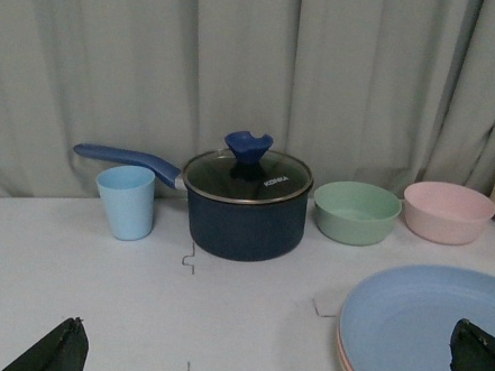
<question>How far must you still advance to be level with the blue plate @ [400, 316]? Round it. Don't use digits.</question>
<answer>twenty-seven centimetres</answer>
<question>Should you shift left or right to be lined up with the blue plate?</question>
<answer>right</answer>
